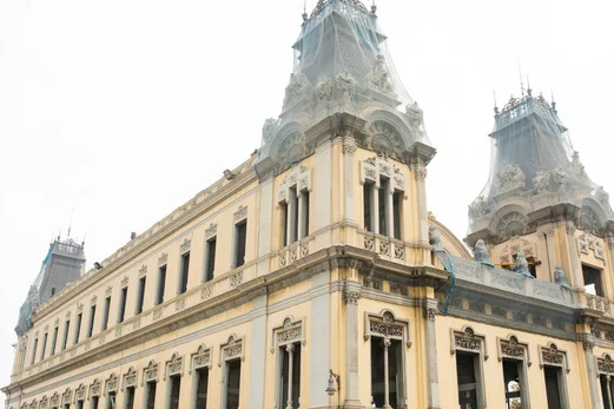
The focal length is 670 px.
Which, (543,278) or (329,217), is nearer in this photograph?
(329,217)

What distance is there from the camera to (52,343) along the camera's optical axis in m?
42.3

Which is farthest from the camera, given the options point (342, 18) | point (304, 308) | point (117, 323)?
point (117, 323)

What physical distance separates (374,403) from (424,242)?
5.44 m

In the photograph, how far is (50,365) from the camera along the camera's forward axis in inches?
1609

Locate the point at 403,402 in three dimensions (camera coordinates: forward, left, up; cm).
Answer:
(1910, -277, -567)

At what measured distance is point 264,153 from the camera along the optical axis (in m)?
24.1

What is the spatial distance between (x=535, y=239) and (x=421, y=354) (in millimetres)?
10981

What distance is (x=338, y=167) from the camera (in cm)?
2059

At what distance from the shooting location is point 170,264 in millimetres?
29698

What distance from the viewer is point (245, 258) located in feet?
79.1

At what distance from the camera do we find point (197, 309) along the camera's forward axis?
25.6 m

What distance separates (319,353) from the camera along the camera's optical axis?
61.5ft

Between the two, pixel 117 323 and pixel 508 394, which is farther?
pixel 117 323

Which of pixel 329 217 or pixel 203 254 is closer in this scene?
pixel 329 217

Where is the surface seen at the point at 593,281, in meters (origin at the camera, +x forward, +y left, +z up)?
(28.62, -12.34, -3.30)

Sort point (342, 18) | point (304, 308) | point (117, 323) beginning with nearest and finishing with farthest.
point (304, 308), point (342, 18), point (117, 323)

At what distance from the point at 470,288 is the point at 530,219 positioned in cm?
764

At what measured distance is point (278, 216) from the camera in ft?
75.0

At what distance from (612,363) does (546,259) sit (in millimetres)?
4757

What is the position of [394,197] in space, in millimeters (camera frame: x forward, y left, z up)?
(22090, -2881, 234)

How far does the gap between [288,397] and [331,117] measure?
28.3 ft

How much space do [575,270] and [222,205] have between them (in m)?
14.4
